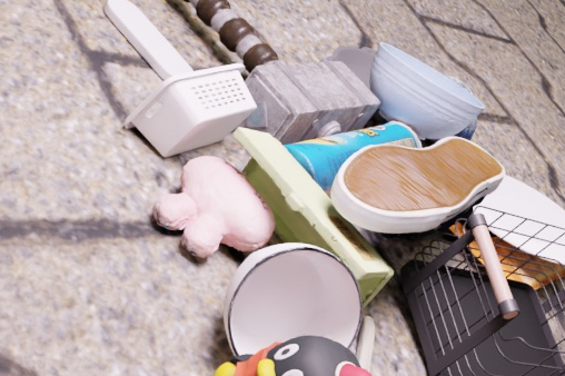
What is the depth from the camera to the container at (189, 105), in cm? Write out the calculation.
Opposite edges: (125, 127), (247, 86)
Actual size across the line of sight ≈ 12.7 cm
Apparent size = sqrt((247 - 125)^2 + (127 - 86)^2) = 129 px
Focal length ≈ 1020 px
Distance from the camera = focal length * actual size / apparent size = 1020 * 12.7 / 129 = 100.4 cm
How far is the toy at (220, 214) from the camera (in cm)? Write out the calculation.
Opposite edges: (182, 167), (268, 242)
Actual size across the line of sight ≈ 10.4 cm
Apparent size = sqrt((268 - 182)^2 + (242 - 167)^2) = 114 px
Distance from the camera = focal length * actual size / apparent size = 1020 * 10.4 / 114 = 93.1 cm
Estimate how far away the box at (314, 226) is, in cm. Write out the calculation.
Opposite edges: (233, 133), (378, 294)
Actual size across the line of sight ≈ 20.5 cm
Apparent size = sqrt((378 - 233)^2 + (294 - 133)^2) = 217 px
Distance from the camera = focal length * actual size / apparent size = 1020 * 20.5 / 217 = 96.4 cm
